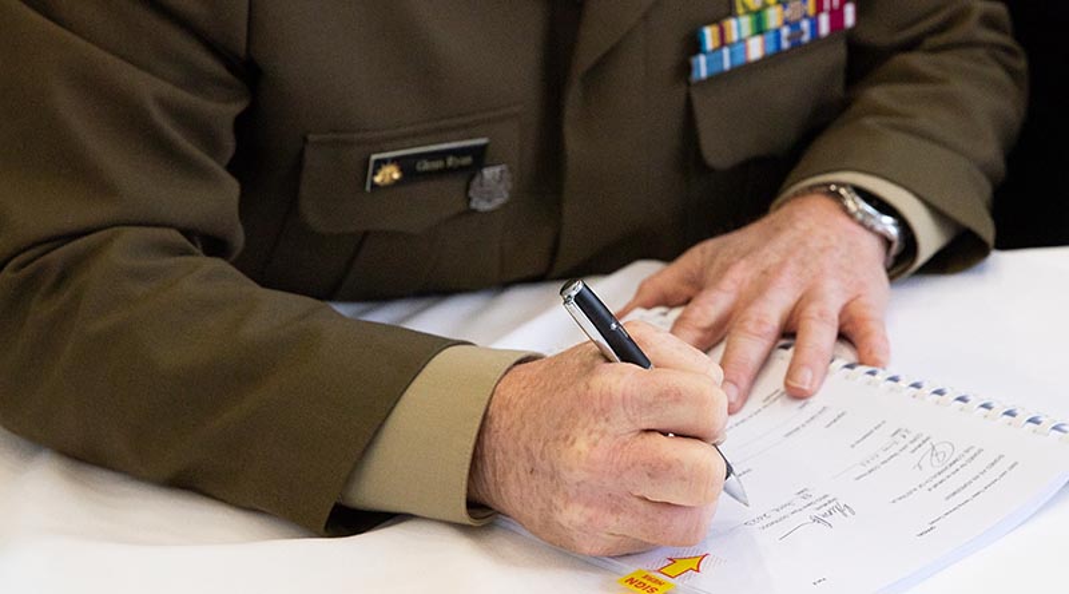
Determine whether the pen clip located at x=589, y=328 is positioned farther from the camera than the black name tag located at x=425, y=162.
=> nope
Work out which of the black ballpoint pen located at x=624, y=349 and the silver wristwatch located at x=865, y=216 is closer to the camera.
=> black ballpoint pen
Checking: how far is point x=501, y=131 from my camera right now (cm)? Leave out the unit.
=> 117.8
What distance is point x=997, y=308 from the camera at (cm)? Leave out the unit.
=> 114.7
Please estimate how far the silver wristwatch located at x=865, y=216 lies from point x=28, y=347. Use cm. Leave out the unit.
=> 49.4
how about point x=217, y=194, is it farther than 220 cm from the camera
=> nope
